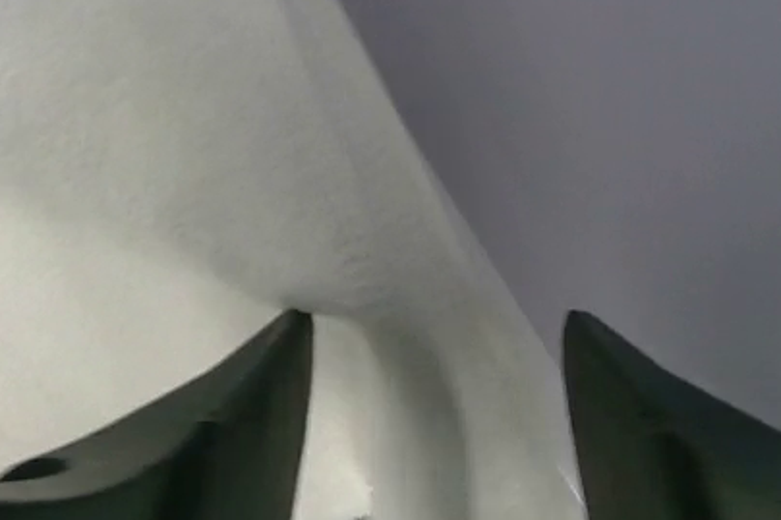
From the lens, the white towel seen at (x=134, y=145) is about 6.2 inches away.
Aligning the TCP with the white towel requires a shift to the left.
